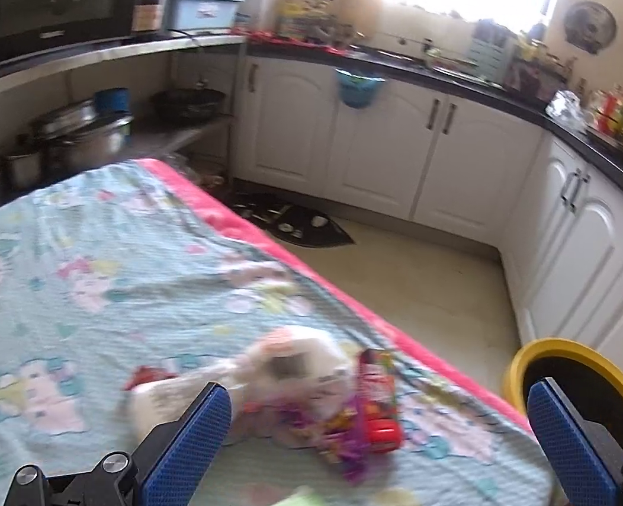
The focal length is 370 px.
Prompt: Let me know the depth of the spot at pixel 488,169. Answer in centimeters.
Response: 133.8 centimetres

Prompt: From this vantage point, how far off is the spot at pixel 373,351? Answer in centimeters.
Response: 30.8 centimetres

Prompt: Distance of the spot at pixel 609,344 from the lens? Answer in centimeters.
Response: 55.2 centimetres

Prompt: What's the as-the-crow-flies distance from the spot at pixel 380,463 to the spot at pixel 421,156? Answer in centimeters.
Response: 135.0 centimetres

